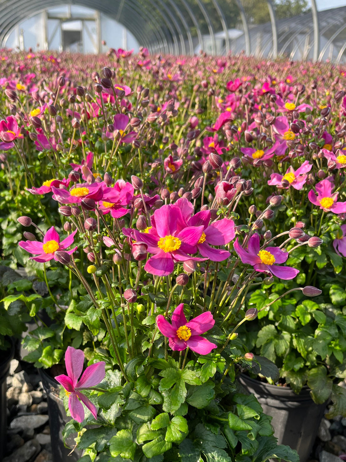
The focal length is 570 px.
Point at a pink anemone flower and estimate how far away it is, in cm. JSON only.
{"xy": [81, 384], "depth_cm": 49.0}
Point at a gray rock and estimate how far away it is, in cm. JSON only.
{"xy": [28, 422], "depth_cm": 79.8}
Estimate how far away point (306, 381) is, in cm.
70.5
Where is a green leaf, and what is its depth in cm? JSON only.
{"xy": [319, 384], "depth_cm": 68.4}
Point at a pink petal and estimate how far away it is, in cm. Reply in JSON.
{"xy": [74, 363], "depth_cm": 48.8}
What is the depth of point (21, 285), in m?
0.666
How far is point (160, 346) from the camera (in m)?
0.535
